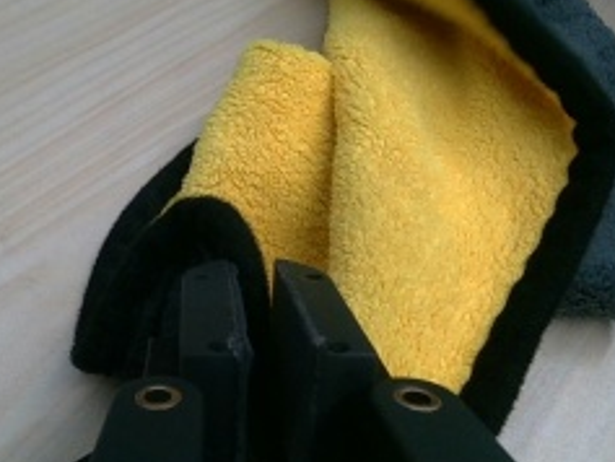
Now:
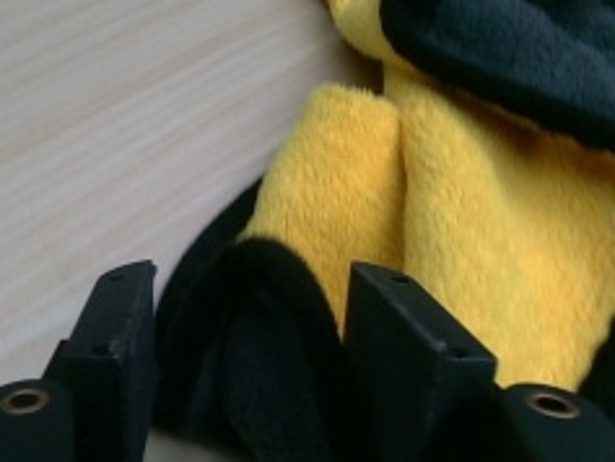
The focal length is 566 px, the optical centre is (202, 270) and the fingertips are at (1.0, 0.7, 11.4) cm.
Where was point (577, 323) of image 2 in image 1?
[495, 264]
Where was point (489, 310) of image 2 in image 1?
[405, 255]
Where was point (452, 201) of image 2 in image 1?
[375, 152]
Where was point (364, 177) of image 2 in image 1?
[295, 131]
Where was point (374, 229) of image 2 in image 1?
[305, 180]
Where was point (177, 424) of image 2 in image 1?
[114, 370]
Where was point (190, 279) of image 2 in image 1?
[129, 235]
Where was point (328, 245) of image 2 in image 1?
[260, 197]
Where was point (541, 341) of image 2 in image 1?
[459, 282]
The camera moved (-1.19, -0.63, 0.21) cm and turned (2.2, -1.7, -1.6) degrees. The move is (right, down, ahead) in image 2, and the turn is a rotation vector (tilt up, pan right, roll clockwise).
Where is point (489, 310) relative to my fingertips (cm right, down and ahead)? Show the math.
Match in image 1: (405, 255)
Lens distortion: small
With the camera's turn undone = (405, 255) rotated by (-2.2, 1.7, 1.6) degrees = (424, 283)
Disparity in x = 424 - 489 = -65 px
Pixels from centre = 424 - 202 = 222 px
Depth = (focal length * move right - pixels from centre * move ahead) / disparity = (566 * (-1.19) - 222 * 0.21) / (-65) = (-673.54 - 46.62) / (-65) = -720.16 / (-65) = 11.1 cm
Right of the camera = (x - centre x) * depth / focal length = (489 - 202) * 11.1 / 566 = 5.6 cm
Down from the camera = (y - centre y) * depth / focal length = (310 - 270) * 11.1 / 566 = 0.8 cm
Offset = (right, down, depth) - fingertips = (5.6, 0.8, 11.1) - (1.0, 0.7, 11.4) = (4.6, 0.1, -0.3) cm
Between the fingers? maybe
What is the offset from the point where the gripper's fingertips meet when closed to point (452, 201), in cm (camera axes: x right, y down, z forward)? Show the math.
Match in image 1: (375, 152)
Lens distortion: small
With the camera's turn undone = (375, 152) rotated by (-2.2, 1.7, 1.6) degrees = (395, 179)
Disparity in x = 395 - 452 = -57 px
Pixels from centre = 395 - 202 = 193 px
Depth = (focal length * move right - pixels from centre * move ahead) / disparity = (566 * (-1.19) - 193 * 0.21) / (-57) = (-673.54 - 40.53) / (-57) = -714.07 / (-57) = 12.5 cm
Right of the camera = (x - centre x) * depth / focal length = (452 - 202) * 12.5 / 566 = 5.5 cm
Down from the camera = (y - centre y) * depth / focal length = (201 - 270) * 12.5 / 566 = -1.5 cm
Offset = (right, down, depth) - fingertips = (5.5, -1.5, 12.5) - (1.0, 0.7, 11.4) = (4.5, -2.2, 1.1) cm
Between the fingers? no
